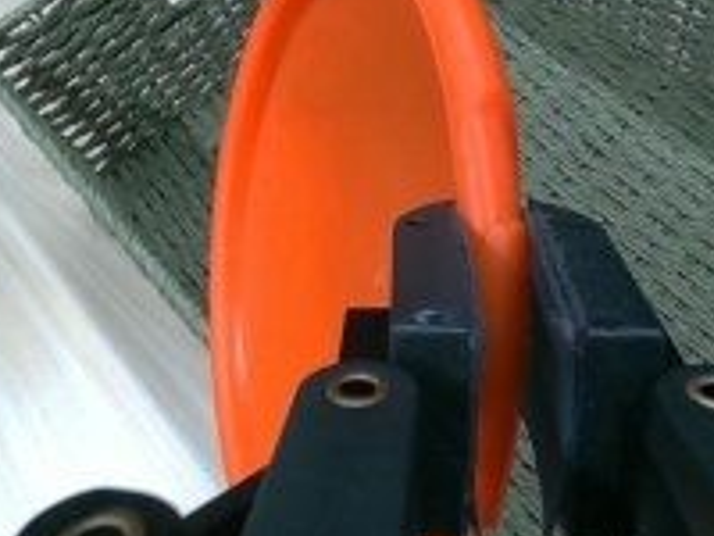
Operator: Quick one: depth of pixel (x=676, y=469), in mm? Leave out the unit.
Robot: 62
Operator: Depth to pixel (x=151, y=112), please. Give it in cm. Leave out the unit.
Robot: 42.3
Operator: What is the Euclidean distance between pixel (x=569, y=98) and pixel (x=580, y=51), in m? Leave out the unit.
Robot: 0.031
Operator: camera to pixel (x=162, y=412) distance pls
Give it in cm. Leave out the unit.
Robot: 37.9
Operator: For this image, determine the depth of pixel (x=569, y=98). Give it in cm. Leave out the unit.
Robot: 39.1
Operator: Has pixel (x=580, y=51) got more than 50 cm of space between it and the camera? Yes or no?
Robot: No.
